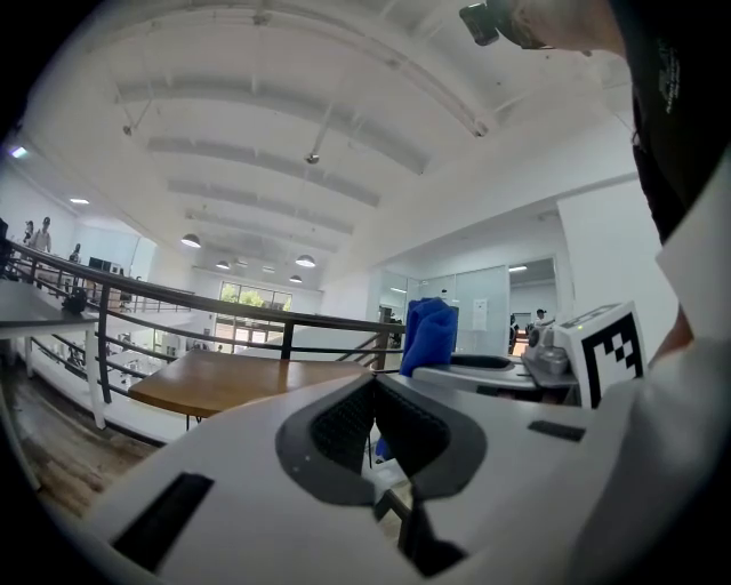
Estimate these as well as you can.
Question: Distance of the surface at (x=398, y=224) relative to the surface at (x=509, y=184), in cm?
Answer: roughly 192.3 cm

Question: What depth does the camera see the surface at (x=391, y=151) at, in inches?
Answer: roughly 89.3 in

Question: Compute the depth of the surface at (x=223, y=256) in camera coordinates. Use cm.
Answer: roughly 532.3 cm

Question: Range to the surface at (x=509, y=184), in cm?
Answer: roughly 130.1 cm

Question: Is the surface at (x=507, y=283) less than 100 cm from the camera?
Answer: no

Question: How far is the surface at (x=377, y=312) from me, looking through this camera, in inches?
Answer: roughly 163.4 in

